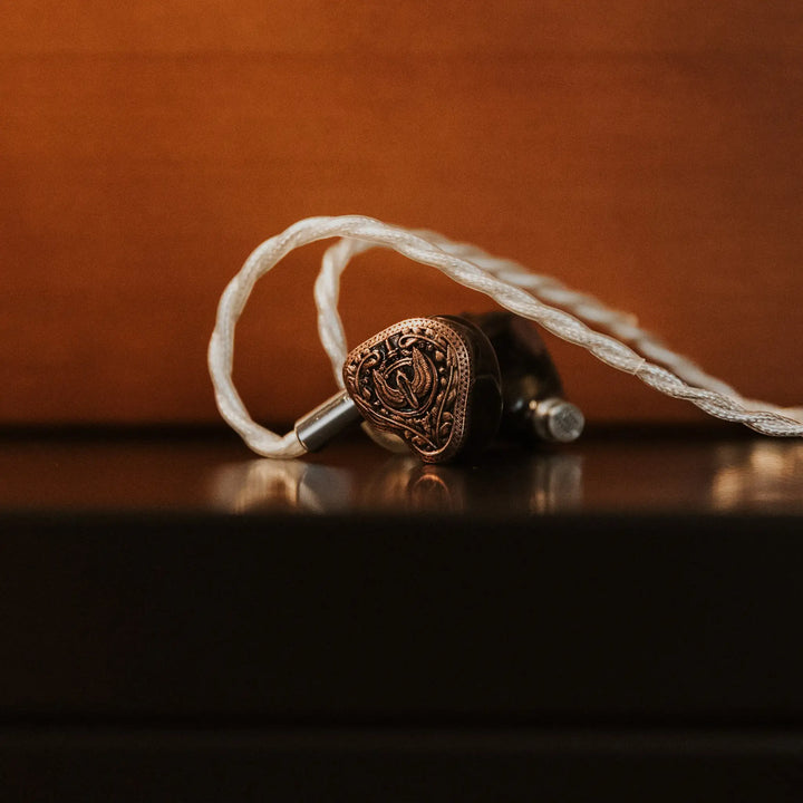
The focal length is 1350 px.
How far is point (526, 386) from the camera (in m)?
0.217
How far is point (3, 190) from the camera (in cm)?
25.0
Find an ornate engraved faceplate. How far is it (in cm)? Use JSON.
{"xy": [414, 385], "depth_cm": 19.6}
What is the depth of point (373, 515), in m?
0.167
